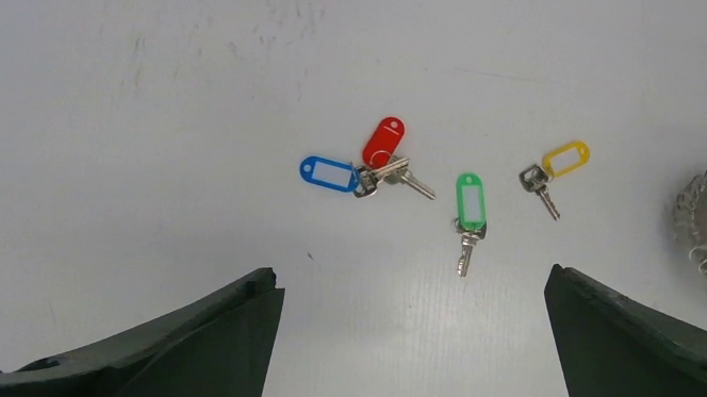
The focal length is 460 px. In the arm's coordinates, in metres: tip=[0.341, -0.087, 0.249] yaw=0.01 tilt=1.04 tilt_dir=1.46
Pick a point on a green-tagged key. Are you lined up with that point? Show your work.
Green-tagged key: at (469, 186)
Going straight down, the gripper lands at: (364, 286)
Error right in the picture ≈ 0.086 m
Error up in the picture ≈ 0.084 m
Picture right, in the arm's axes = (cos(yaw), sin(yaw)) = (cos(0.01), sin(0.01)) = (1.000, 0.010)
Picture up, in the arm's axes = (-sin(yaw), cos(yaw)) = (-0.010, 1.000)
Move = error right * picture right + error up * picture up = 0.086 * (1.000, 0.010) + 0.084 * (-0.010, 1.000) = (0.085, 0.085) m
New position = tip + move = (0.341, -0.087) + (0.085, 0.085) = (0.426, -0.002) m
Length of the move = sqrt(0.085^2 + 0.085^2) = 0.120 m
Lined up (within 0.02 m)? 0.120 >= 0.02, so no
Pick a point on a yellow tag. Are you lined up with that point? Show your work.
Yellow tag: at (565, 158)
Going straight down, the gripper lands at: (364, 286)
Error right in the picture ≈ 0.178 m
Error up in the picture ≈ 0.115 m
Picture right, in the arm's axes = (cos(yaw), sin(yaw)) = (cos(0.01), sin(0.01)) = (1.000, 0.010)
Picture up, in the arm's axes = (-sin(yaw), cos(yaw)) = (-0.010, 1.000)
Move = error right * picture right + error up * picture up = 0.178 * (1.000, 0.010) + 0.115 * (-0.010, 1.000) = (0.177, 0.117) m
New position = tip + move = (0.341, -0.087) + (0.177, 0.117) = (0.518, 0.030) m
Length of the move = sqrt(0.177^2 + 0.117^2) = 0.212 m
Lined up (within 0.02 m)? 0.212 >= 0.02, so no
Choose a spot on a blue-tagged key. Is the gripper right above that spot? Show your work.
Blue-tagged key: at (325, 172)
Going straight down, the gripper lands at: (364, 286)
Error right in the picture ≈ -0.033 m
Error up in the picture ≈ 0.089 m
Picture right, in the arm's axes = (cos(yaw), sin(yaw)) = (cos(0.01), sin(0.01)) = (1.000, 0.010)
Picture up, in the arm's axes = (-sin(yaw), cos(yaw)) = (-0.010, 1.000)
Move = error right * picture right + error up * picture up = -0.033 * (1.000, 0.010) + 0.089 * (-0.010, 1.000) = (-0.034, 0.089) m
New position = tip + move = (0.341, -0.087) + (-0.034, 0.089) = (0.307, 0.002) m
Length of the move = sqrt((-0.034)^2 + 0.089^2) = 0.095 m
Lined up (within 0.02 m)? 0.095 >= 0.02, so no
